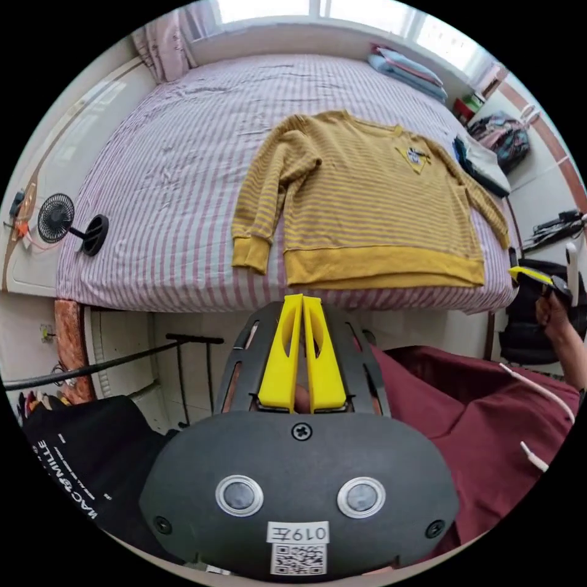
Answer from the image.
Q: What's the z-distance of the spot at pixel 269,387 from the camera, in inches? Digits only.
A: 2.5
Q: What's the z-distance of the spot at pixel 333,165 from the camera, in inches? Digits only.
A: 14.1
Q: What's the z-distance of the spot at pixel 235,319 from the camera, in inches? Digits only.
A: 33.2
